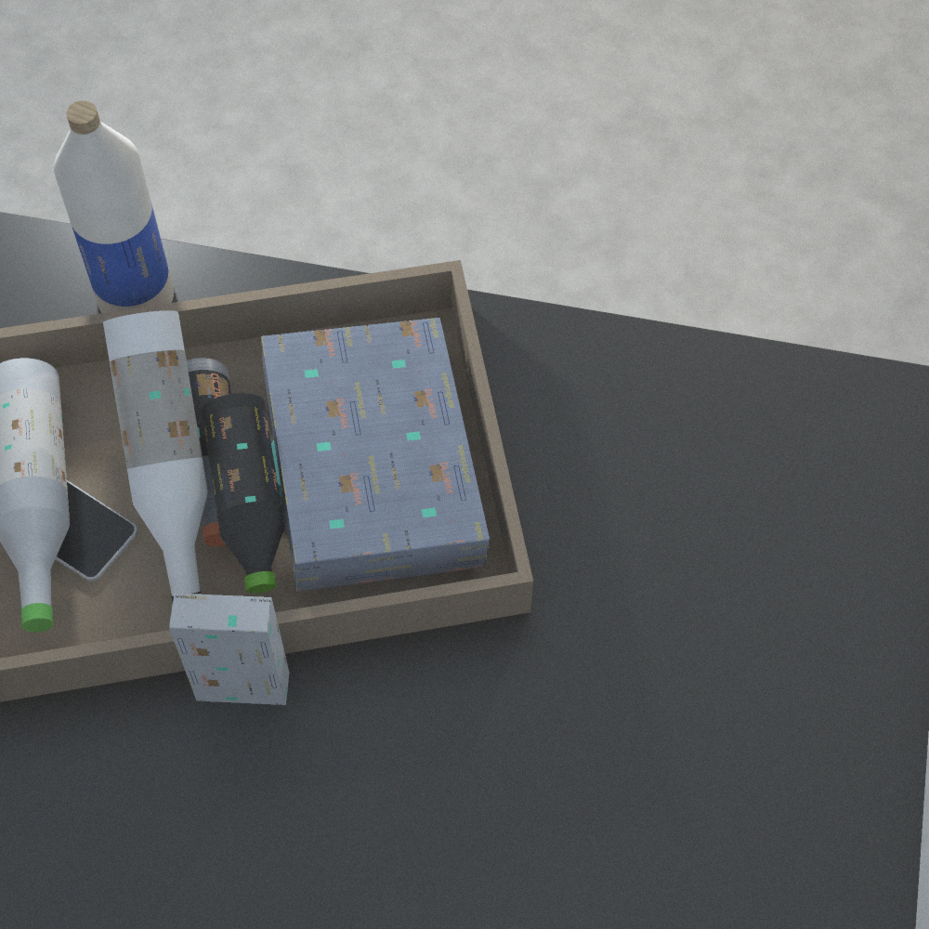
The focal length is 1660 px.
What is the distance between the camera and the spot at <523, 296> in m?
2.95 metres

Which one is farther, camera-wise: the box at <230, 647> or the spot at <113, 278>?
the spot at <113, 278>

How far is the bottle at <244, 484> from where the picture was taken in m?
1.65 metres

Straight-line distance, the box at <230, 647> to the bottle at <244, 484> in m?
0.19 metres

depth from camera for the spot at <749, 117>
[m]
3.16 metres

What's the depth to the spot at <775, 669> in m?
1.68 metres

